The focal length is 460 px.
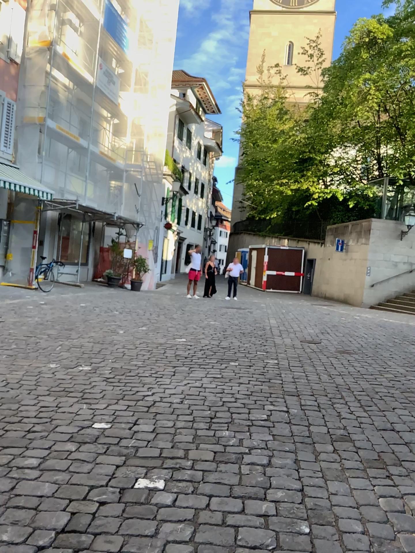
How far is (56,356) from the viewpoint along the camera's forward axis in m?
4.90

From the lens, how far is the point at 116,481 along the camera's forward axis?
7.93 ft

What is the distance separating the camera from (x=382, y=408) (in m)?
4.01

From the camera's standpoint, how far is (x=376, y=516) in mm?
2271

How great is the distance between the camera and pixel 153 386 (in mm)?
4164

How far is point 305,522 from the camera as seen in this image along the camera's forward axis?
7.07ft

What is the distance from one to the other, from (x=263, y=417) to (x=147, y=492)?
146 cm

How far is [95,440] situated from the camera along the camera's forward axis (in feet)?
9.58

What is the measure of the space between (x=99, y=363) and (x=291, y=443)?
7.83 ft

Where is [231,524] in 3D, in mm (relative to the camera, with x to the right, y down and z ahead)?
(111, 1152, 2096)

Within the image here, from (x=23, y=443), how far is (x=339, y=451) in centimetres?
200

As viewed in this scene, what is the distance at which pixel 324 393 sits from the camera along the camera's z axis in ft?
14.3

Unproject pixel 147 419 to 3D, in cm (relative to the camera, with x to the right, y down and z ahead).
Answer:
(-43, 108, 336)

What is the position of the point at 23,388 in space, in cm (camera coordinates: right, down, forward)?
(-152, 99, 385)

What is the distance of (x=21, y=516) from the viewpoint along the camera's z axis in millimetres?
2057
